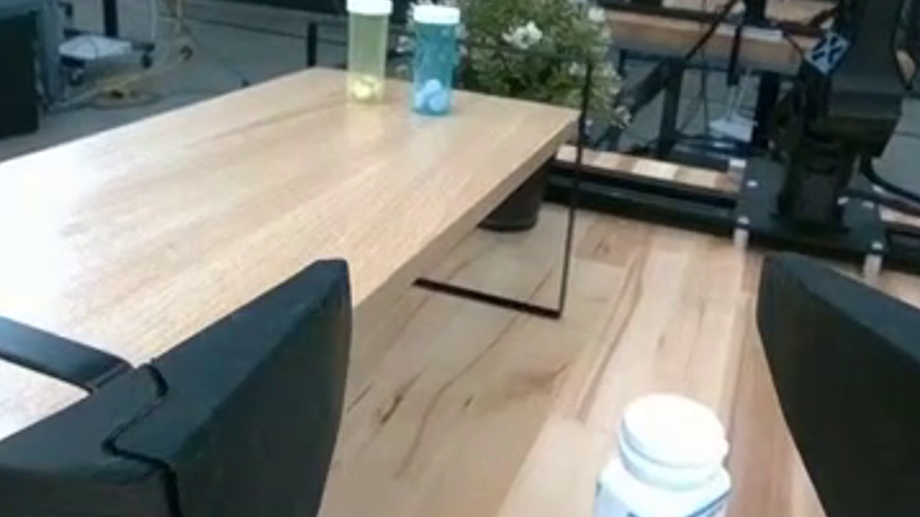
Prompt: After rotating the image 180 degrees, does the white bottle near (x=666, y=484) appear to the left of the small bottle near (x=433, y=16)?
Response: yes

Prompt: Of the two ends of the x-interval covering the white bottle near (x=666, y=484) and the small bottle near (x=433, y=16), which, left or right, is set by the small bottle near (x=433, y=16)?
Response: left

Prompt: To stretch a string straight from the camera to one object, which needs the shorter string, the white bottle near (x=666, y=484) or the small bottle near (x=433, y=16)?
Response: the white bottle

